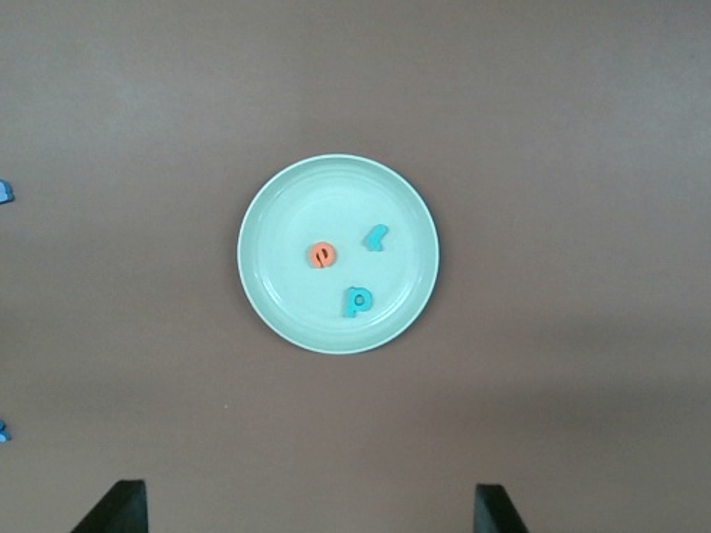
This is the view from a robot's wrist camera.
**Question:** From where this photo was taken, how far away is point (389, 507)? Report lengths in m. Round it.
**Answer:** 0.61 m.

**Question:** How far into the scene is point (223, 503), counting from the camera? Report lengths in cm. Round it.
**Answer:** 62 cm.

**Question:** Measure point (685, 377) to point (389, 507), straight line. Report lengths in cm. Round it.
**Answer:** 35 cm.

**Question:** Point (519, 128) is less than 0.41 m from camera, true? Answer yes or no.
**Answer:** No.

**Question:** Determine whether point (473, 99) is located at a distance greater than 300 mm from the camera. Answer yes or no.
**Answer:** Yes.

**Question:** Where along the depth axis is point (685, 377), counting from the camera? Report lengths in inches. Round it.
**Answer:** 23 in.

